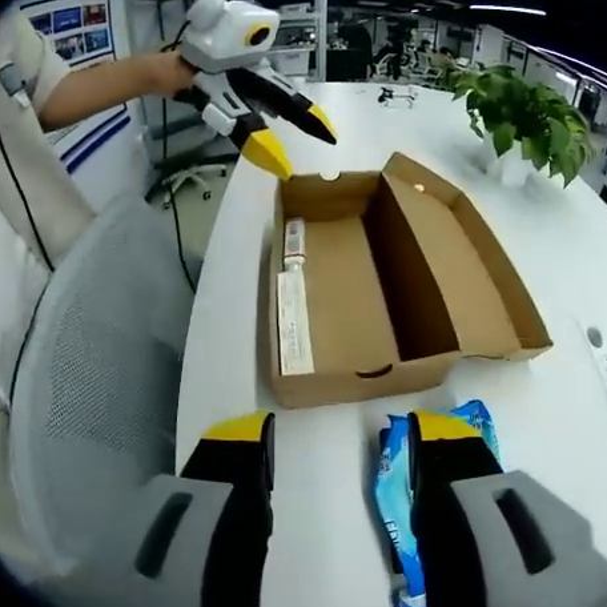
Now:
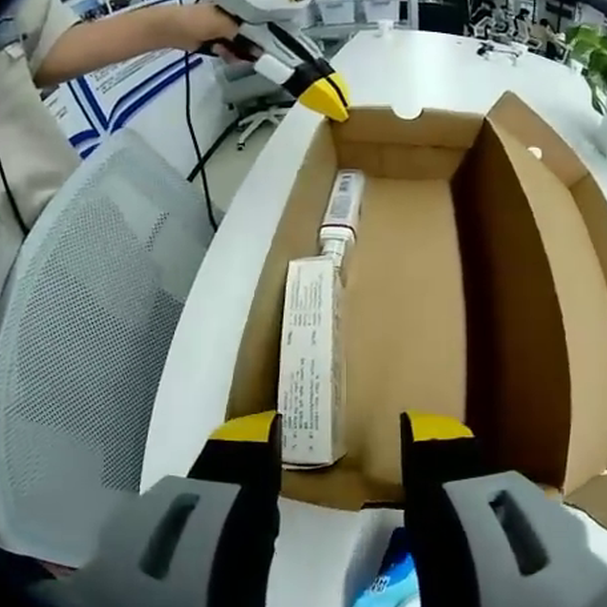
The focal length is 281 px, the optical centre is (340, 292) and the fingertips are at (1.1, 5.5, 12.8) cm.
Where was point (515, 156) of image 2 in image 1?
[403, 198]
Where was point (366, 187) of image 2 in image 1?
[306, 229]
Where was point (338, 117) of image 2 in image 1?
[284, 178]
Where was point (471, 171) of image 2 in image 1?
[376, 209]
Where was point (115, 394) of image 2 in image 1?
[133, 407]
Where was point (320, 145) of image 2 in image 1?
[277, 202]
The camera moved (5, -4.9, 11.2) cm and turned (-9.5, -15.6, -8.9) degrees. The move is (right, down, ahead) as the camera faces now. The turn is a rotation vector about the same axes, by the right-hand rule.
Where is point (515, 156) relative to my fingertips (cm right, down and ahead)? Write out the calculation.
Same point in image 1: (403, 198)
Lens distortion: too large to triangulate
Depth by eye ≈ 17.5 cm
Right of the camera ≈ 14.2 cm
Down from the camera ≈ -11.0 cm
Offset = (right, down, depth) − fingertips = (14.2, -11.0, 17.5) − (1.1, 5.5, 12.8) = (13.1, -16.5, 4.7) cm
Between the fingers? no
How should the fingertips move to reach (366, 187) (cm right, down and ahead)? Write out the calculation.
Same point in image 1: (306, 229)
Lens distortion: too large to triangulate
Depth by eye ≈ 28.2 cm
Right of the camera ≈ 2.8 cm
Down from the camera ≈ -11.1 cm
Offset = (right, down, depth) − fingertips = (2.8, -11.1, 28.2) − (1.1, 5.5, 12.8) = (1.7, -16.6, 15.4) cm
Between the fingers? no
